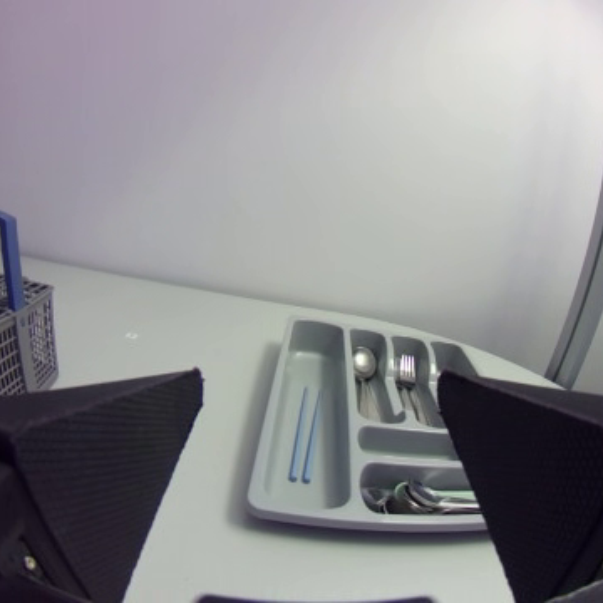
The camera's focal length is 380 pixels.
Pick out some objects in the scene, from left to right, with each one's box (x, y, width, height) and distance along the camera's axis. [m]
- gray cutlery tray: [248, 318, 238, 215], 0.367 m
- silver spoon: [352, 347, 28, 73], 0.562 m
- silver spoon: [362, 487, 30, 27], 0.300 m
- silver spoon: [387, 482, 49, 32], 0.295 m
- silver fork: [397, 355, 32, 70], 0.563 m
- silver spoon: [405, 481, 76, 32], 0.304 m

